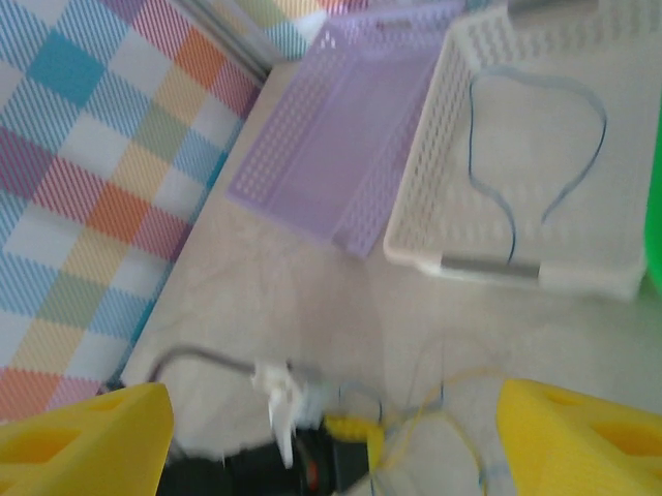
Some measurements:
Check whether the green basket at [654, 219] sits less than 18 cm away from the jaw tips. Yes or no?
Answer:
no
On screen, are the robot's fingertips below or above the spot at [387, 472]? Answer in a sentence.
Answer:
In the picture, the robot's fingertips are above the spot at [387, 472].
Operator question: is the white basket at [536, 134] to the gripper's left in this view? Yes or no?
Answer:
no
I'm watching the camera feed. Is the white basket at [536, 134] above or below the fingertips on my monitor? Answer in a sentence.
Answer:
In the shot, the white basket at [536, 134] is above the fingertips.
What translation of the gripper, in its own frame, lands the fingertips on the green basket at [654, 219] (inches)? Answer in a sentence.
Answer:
In the end effector's own frame, reaching the green basket at [654, 219] takes a move of 8.3 in to the right, 1.0 in down and 6.9 in forward.
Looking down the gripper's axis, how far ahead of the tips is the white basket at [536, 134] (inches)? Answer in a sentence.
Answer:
The along-axis distance from the fingertips to the white basket at [536, 134] works out to 14.9 in.
